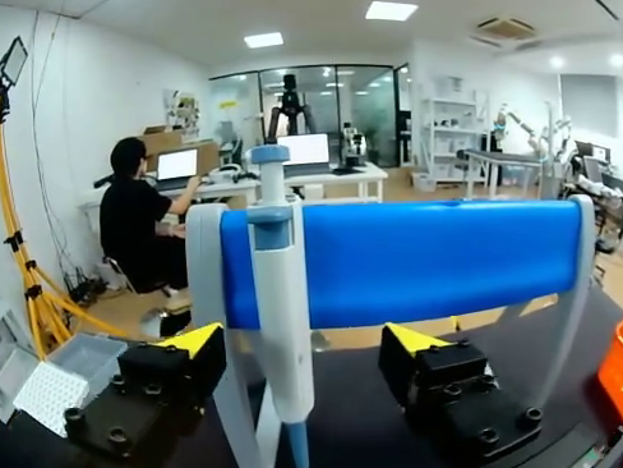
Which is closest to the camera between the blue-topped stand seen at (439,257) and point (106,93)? the blue-topped stand seen at (439,257)
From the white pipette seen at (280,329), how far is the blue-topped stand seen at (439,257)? 0.09 metres
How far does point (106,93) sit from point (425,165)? 4.70 metres
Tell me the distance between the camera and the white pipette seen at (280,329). 0.12 metres
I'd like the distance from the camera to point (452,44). 3.31 metres
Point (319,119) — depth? 5.28 metres
